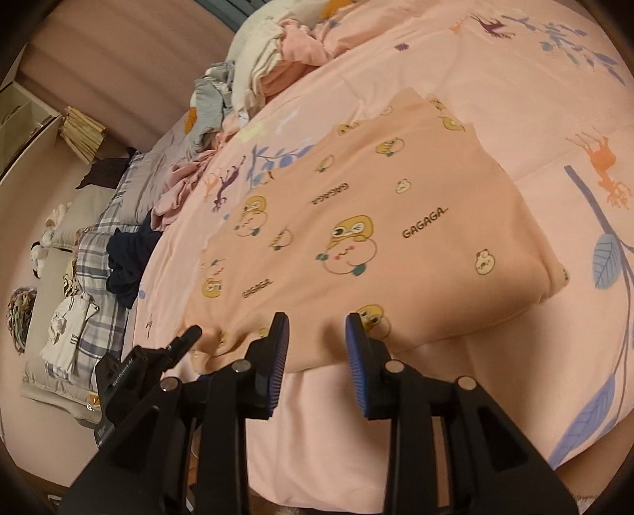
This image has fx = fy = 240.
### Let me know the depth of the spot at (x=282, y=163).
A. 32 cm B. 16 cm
A.

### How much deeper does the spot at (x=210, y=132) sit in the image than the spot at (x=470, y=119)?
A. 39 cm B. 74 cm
A.

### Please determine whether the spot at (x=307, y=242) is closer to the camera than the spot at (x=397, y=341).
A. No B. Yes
A.

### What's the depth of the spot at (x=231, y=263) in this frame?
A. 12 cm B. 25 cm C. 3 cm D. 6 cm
B.

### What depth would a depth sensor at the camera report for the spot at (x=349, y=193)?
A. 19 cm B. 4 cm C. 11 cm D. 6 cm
A.

